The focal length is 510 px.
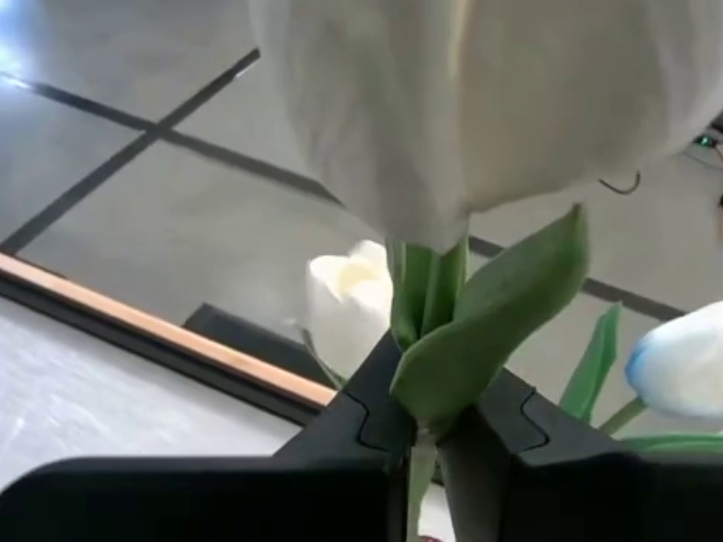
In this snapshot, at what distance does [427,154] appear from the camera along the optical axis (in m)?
0.07

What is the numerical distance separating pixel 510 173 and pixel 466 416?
37 mm

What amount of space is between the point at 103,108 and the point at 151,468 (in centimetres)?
246.9

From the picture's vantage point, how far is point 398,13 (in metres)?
0.06

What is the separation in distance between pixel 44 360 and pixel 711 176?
8.082 feet

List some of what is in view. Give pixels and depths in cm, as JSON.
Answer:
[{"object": "white tulip", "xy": [510, 86], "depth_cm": 6.9}, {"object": "leaf", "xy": [502, 326], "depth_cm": 7.6}]

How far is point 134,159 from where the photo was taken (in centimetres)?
195.4

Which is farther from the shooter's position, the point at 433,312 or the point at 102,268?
the point at 102,268

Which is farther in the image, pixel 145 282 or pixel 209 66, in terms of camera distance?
pixel 209 66

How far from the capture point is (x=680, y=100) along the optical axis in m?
0.07

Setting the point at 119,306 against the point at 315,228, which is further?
the point at 315,228

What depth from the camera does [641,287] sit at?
5.520ft

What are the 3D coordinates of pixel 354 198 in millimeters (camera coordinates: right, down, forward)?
(-1, -11, 79)

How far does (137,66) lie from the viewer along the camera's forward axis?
2354 mm

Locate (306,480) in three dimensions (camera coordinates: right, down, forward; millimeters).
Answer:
(-4, 14, 34)

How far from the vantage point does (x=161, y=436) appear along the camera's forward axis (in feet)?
1.43

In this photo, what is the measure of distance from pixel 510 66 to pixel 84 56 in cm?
282.9

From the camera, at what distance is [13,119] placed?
207.0 centimetres
